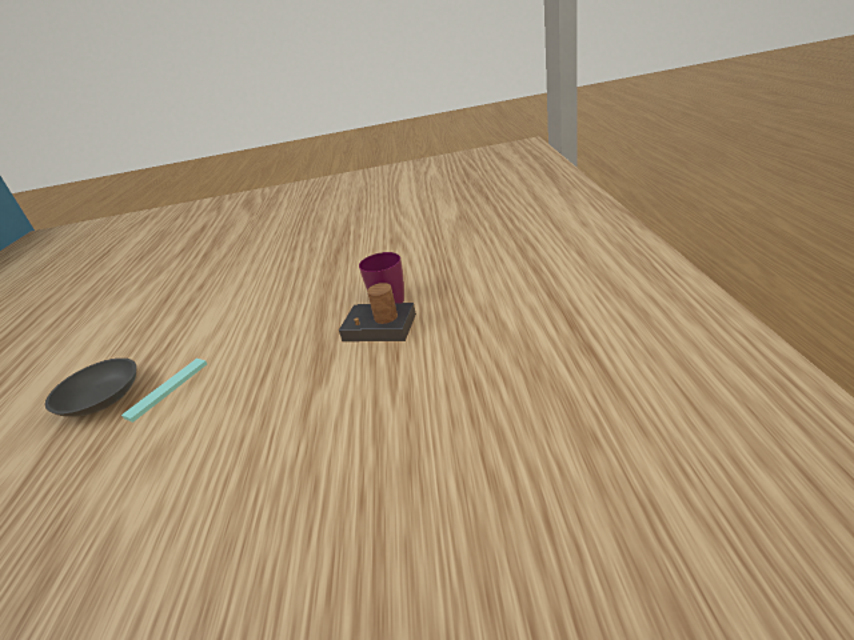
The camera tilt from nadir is 58 degrees.
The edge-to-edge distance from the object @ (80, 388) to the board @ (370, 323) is 20.3 cm.
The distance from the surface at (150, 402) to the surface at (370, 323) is 22.0 cm.
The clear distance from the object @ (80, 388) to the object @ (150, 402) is 1.8 cm.
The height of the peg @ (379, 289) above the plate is 3.3 cm.
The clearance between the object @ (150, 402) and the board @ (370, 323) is 14.3 cm.
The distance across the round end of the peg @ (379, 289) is 2.4 cm.
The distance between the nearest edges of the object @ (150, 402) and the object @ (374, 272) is 18.3 cm.
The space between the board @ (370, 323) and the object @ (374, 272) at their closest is 0.7 cm.
